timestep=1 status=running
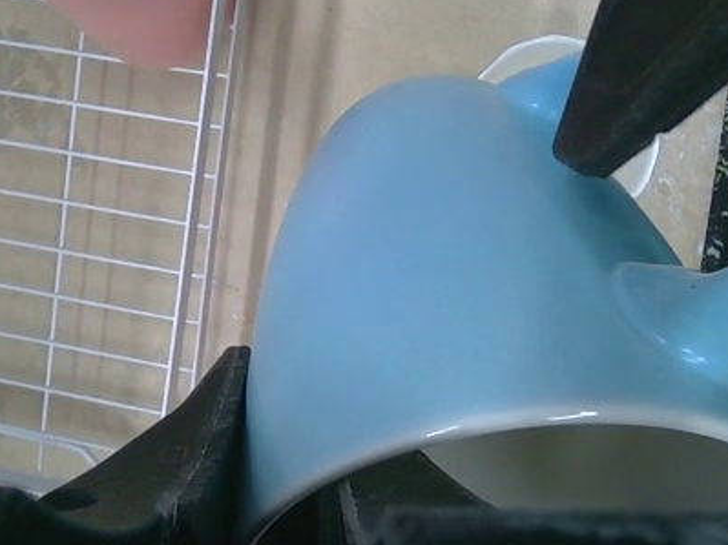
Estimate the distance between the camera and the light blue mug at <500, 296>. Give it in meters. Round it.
0.09 m
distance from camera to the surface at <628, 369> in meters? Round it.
0.08 m
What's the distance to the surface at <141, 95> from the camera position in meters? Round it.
0.41 m
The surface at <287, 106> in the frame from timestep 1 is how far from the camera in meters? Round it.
0.41 m
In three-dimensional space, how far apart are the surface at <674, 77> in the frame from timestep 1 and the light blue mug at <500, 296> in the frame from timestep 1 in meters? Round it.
0.03 m
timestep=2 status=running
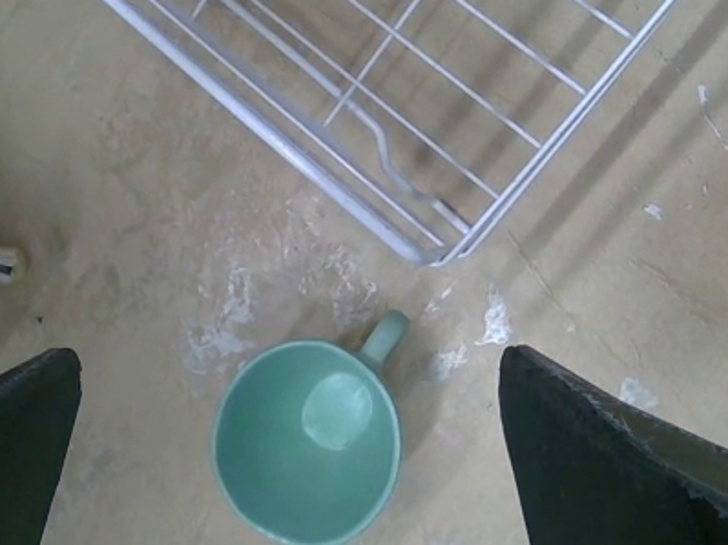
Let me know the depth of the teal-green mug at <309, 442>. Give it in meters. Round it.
0.37 m
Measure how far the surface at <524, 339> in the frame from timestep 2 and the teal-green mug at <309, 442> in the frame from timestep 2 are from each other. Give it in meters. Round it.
0.12 m
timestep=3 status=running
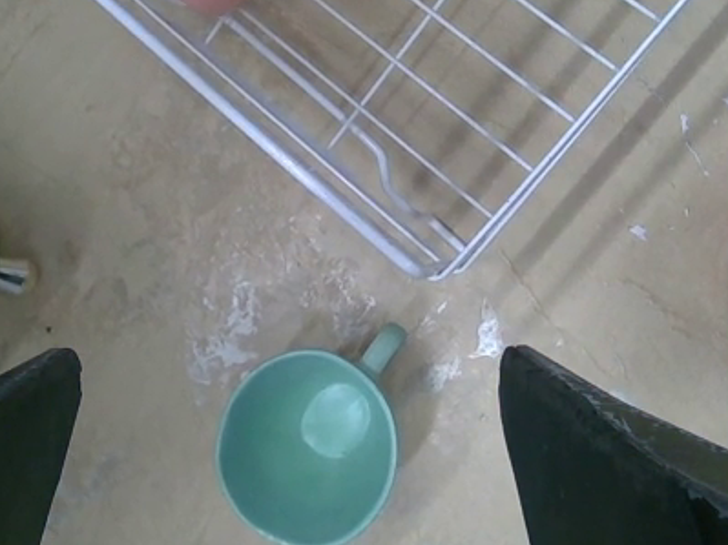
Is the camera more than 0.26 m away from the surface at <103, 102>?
Yes
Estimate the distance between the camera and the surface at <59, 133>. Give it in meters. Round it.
0.42 m
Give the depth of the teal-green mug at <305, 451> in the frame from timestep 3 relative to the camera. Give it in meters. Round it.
0.38 m
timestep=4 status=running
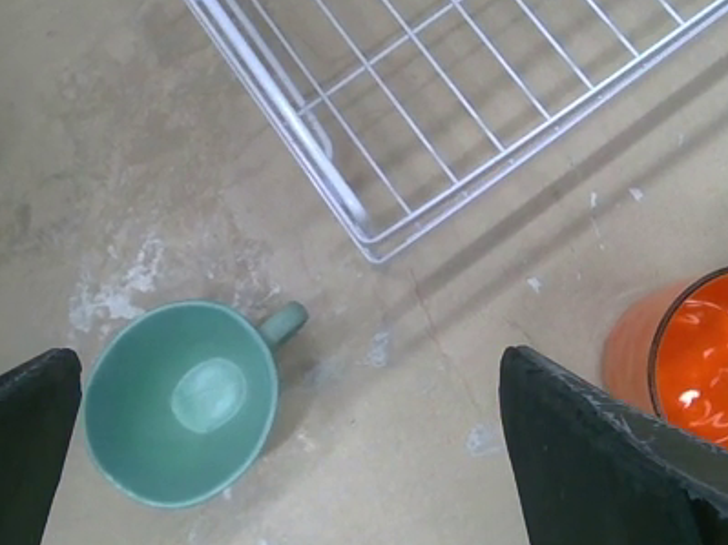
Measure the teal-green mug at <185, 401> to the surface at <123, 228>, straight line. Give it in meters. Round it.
0.10 m
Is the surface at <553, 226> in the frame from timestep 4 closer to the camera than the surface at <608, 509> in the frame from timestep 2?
No
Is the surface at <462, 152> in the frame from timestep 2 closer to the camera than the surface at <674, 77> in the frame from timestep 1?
No
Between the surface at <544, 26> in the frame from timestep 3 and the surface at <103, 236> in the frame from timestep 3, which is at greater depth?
The surface at <103, 236> in the frame from timestep 3
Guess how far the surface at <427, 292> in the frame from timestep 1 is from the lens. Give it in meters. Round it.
0.09 m
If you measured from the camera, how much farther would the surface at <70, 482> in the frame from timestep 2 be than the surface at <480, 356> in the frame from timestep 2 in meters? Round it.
0.07 m
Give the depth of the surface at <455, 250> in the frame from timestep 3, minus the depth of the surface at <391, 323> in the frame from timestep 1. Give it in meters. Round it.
0.27 m
